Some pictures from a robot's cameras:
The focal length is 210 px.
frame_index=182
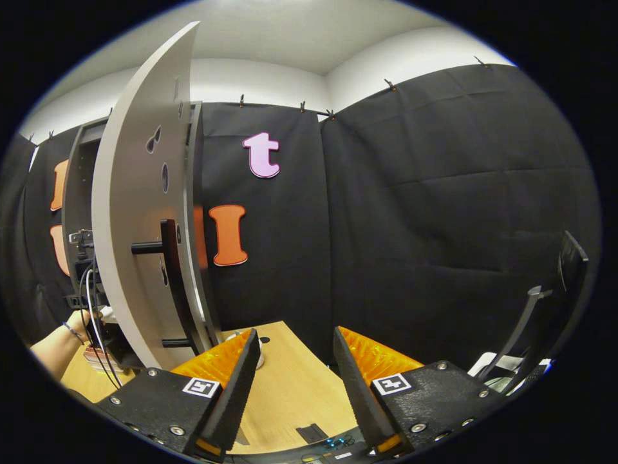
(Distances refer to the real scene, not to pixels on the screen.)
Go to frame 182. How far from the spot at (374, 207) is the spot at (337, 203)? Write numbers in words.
twenty-seven centimetres
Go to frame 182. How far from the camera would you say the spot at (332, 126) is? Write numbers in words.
one hundred twelve centimetres
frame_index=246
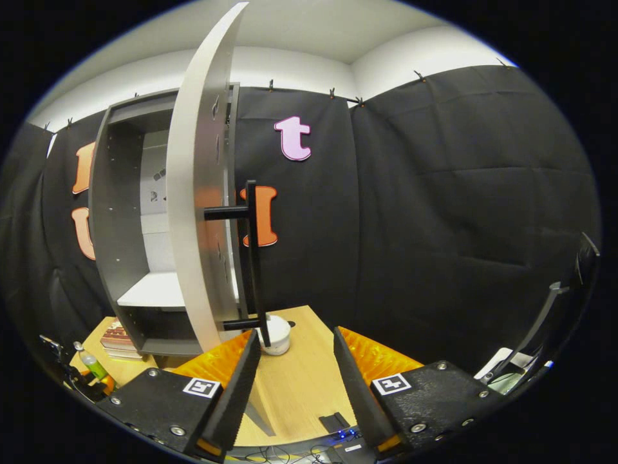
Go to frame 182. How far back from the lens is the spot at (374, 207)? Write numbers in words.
ninety centimetres
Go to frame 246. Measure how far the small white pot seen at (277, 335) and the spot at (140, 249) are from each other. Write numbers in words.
fifty-eight centimetres
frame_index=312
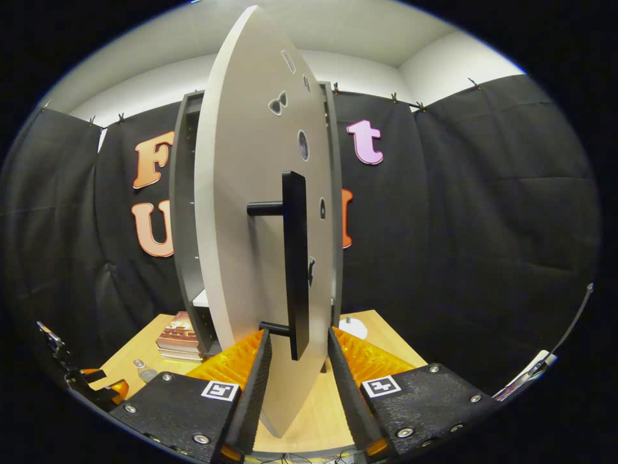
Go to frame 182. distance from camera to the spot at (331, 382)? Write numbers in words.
forty-nine centimetres
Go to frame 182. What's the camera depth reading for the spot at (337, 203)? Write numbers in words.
one hundred twelve centimetres
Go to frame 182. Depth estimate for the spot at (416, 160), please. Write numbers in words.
sixty-eight centimetres
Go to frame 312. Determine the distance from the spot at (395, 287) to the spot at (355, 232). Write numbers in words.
forty-two centimetres
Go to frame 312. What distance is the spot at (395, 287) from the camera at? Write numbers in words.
one hundred three centimetres
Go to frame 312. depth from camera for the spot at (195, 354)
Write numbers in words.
forty-nine centimetres
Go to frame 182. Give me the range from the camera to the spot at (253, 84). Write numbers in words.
one hundred nine centimetres
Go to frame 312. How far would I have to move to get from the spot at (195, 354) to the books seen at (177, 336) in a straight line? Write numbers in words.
nine centimetres
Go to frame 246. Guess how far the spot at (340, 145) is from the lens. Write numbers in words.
one hundred six centimetres
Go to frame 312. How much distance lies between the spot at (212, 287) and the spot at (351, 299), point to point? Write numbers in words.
one hundred one centimetres
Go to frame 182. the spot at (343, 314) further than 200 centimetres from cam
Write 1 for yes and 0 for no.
0
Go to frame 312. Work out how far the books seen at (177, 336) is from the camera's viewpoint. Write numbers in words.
fifty centimetres
